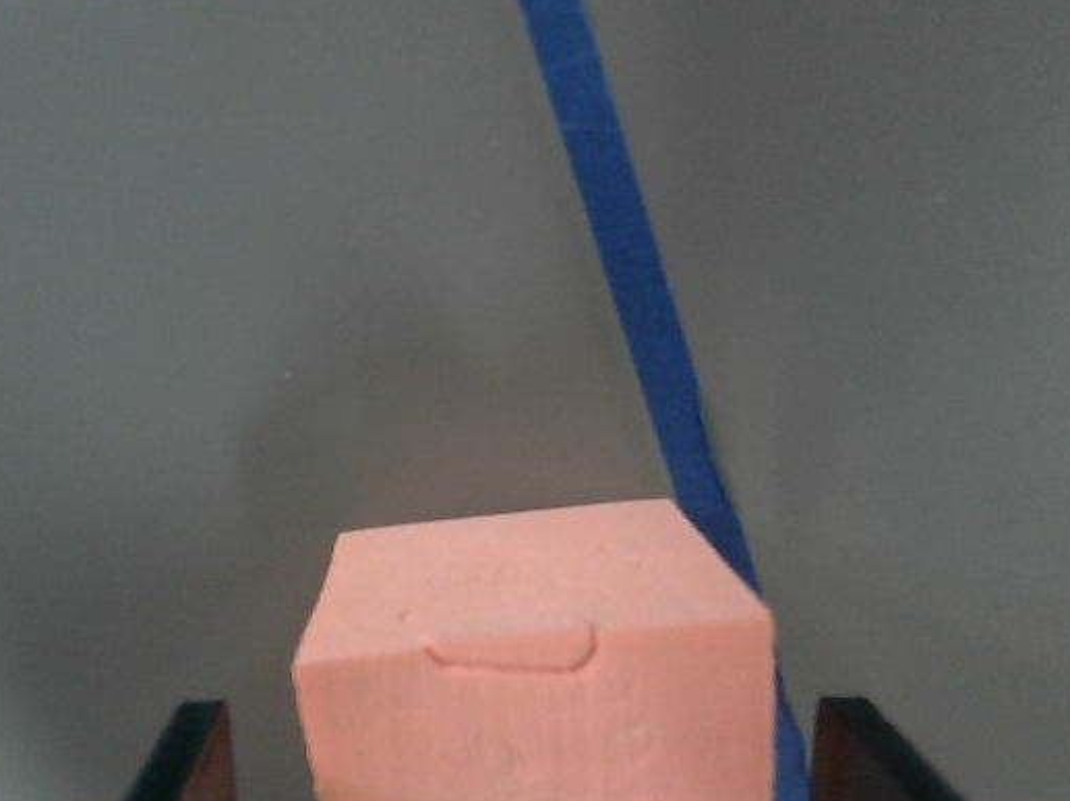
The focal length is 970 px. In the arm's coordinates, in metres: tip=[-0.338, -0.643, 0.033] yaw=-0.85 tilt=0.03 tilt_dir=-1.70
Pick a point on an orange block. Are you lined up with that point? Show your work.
Orange block: at (539, 688)
Going straight down, the gripper lands at: (521, 722)
Error right in the image ≈ 0.000 m
Error up in the image ≈ 0.021 m
Image right, in the arm's axes = (cos(yaw), sin(yaw)) = (cos(-0.85), sin(-0.85)) = (0.660, -0.751)
Image up, in the arm's axes = (-sin(yaw), cos(yaw)) = (0.751, 0.660)
Move = error right × image right + error up × image up = 0.000 × (0.660, -0.751) + 0.021 × (0.751, 0.660) = (0.016, 0.014) m
New position = tip + move = (-0.338, -0.643) + (0.016, 0.014) = (-0.322, -0.629) m
Length of the move = √(0.016² + 0.014²) = 0.021 m
Lined up (within 0.02 m)? 0.021 ≥ 0.02, so no
